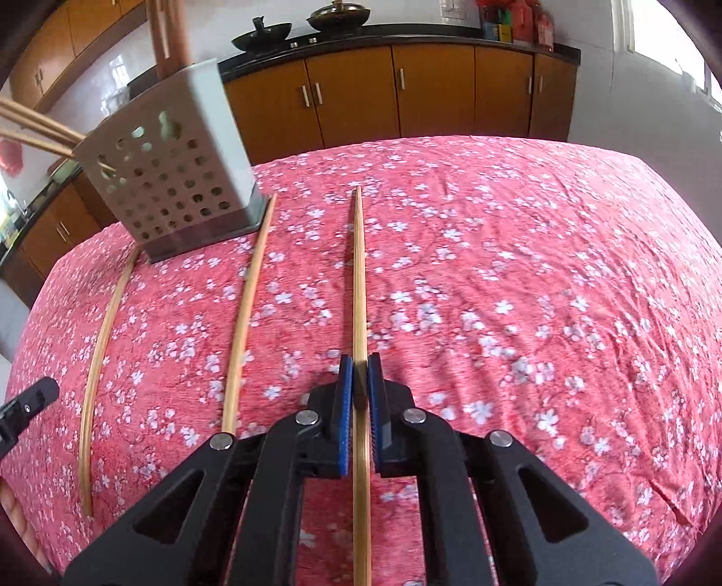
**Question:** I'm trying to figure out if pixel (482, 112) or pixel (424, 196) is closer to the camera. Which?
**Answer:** Pixel (424, 196)

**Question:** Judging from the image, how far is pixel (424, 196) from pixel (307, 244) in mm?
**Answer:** Roughly 99 millimetres

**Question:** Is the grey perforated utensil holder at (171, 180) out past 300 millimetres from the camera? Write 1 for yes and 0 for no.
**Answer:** 0

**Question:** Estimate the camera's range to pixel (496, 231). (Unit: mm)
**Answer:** Roughly 172 millimetres

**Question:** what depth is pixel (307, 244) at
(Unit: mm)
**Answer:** Roughly 185 millimetres

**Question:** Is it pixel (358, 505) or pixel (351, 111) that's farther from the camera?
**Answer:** Pixel (351, 111)

